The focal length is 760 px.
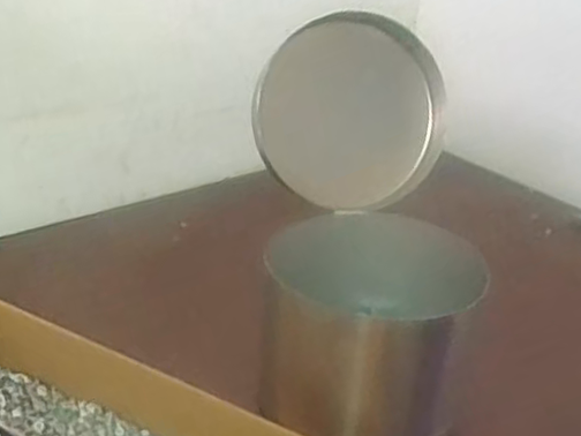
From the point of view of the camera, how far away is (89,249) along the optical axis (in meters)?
0.797

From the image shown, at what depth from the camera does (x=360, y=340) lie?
1.643 feet

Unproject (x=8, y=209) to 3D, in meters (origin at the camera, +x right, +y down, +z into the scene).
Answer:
(-0.299, -0.008, 0.785)

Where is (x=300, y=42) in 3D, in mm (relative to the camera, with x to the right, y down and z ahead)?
(6, -131, 580)

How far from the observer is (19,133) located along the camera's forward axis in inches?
30.14

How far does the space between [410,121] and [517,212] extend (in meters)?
0.294

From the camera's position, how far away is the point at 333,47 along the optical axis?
588 mm

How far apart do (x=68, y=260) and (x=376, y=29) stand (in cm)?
40.6

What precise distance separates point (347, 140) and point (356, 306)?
135 mm

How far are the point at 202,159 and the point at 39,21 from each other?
26.2 cm

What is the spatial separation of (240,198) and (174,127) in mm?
140

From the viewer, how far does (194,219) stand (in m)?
0.807

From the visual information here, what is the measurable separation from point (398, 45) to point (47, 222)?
1.432ft

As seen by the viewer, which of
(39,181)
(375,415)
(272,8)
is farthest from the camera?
(272,8)

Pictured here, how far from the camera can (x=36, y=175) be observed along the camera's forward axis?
0.794 meters

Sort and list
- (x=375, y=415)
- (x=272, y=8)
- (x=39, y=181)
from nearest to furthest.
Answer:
(x=375, y=415) → (x=39, y=181) → (x=272, y=8)

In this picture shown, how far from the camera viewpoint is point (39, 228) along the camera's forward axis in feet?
2.591

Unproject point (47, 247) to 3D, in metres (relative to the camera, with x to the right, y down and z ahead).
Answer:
(-0.258, 0.032, 0.786)

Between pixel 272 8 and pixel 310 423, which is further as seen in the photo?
pixel 272 8

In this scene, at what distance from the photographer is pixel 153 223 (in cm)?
80.5

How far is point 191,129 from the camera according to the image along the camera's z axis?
89.8 centimetres

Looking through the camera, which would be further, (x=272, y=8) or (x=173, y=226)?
(x=272, y=8)

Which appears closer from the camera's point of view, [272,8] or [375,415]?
[375,415]
